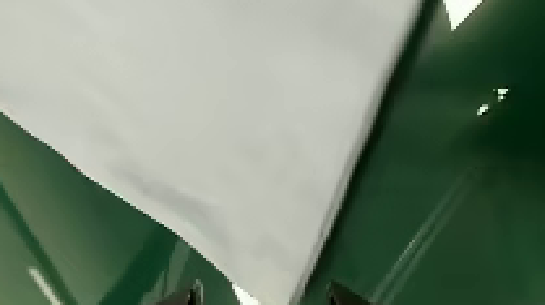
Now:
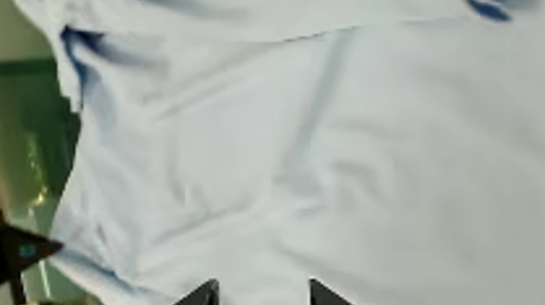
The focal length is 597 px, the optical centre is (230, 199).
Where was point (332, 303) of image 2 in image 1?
on the gripper
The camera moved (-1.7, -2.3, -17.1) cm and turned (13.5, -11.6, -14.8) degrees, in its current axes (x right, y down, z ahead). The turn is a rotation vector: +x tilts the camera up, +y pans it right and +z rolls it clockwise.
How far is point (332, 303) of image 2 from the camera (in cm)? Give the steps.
Match in image 1: it moves with the camera, so can't triangulate
Depth by eye ≈ 14.4 cm
